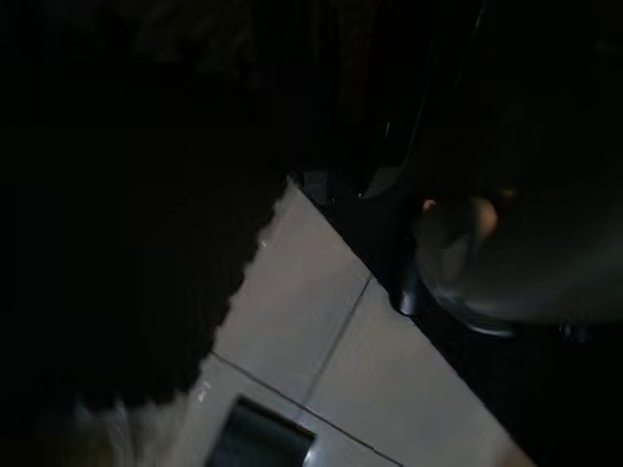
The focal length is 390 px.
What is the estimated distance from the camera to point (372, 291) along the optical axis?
1.968 ft

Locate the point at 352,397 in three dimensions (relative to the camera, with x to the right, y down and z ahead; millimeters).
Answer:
(61, 238, 586)

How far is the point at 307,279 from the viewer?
603 millimetres

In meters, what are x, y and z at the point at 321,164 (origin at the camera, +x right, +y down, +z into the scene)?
(0.002, -0.017, 0.087)

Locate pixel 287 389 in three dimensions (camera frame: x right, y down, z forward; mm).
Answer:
(-39, 228, 591)

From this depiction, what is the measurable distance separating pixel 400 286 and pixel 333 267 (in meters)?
0.107

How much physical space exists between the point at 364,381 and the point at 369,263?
0.597 feet

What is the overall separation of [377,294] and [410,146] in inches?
21.26

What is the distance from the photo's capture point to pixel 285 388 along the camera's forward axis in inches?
23.26

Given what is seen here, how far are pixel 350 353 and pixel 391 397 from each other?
90 mm

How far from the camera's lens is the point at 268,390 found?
0.591 m

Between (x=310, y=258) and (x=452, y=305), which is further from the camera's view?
(x=310, y=258)

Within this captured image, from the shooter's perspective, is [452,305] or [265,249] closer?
[452,305]

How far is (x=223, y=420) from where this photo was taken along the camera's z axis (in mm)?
586

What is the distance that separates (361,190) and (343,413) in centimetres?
56.9

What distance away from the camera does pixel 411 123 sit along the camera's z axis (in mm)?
71

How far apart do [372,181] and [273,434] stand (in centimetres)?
59.4

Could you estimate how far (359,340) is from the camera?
593 millimetres

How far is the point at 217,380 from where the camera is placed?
59.2 cm

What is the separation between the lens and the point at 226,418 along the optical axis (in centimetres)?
58.7
